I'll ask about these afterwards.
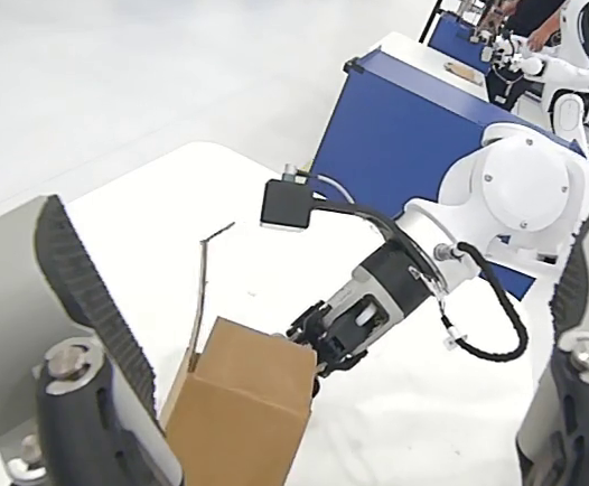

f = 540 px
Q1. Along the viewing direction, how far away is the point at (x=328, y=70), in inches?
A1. 160.4

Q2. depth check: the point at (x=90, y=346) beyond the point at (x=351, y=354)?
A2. No

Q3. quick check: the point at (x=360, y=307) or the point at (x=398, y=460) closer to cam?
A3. point at (x=360, y=307)

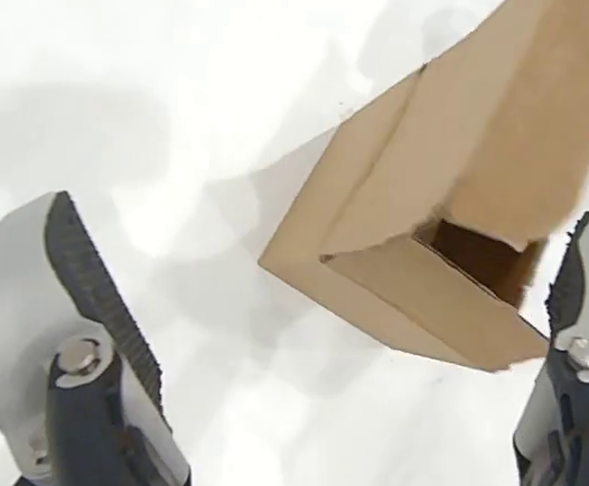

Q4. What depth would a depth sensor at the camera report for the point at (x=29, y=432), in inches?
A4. 3.3

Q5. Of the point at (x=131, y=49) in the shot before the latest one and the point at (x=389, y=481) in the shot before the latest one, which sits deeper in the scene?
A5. point at (x=131, y=49) in the shot before the latest one

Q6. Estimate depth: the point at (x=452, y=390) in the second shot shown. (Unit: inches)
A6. 10.9

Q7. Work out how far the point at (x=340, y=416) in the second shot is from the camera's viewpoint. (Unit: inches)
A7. 10.0

